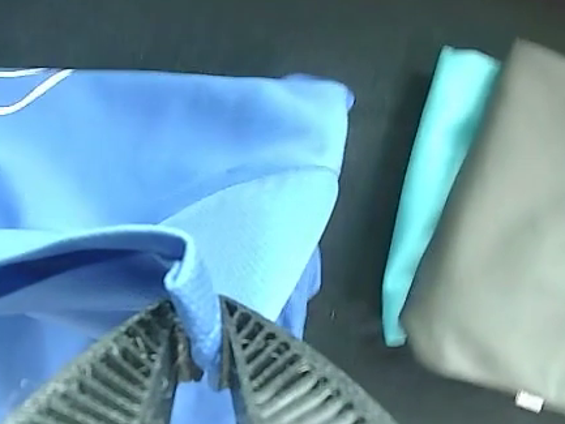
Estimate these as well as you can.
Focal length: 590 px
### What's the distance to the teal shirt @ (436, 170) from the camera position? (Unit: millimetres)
293 millimetres

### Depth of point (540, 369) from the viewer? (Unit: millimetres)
245 millimetres

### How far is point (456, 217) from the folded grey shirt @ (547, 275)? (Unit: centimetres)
4.3 centimetres

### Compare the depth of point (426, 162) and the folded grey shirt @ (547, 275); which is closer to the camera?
the folded grey shirt @ (547, 275)

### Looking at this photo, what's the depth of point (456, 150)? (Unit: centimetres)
29.2 centimetres

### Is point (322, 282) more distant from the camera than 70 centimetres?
no

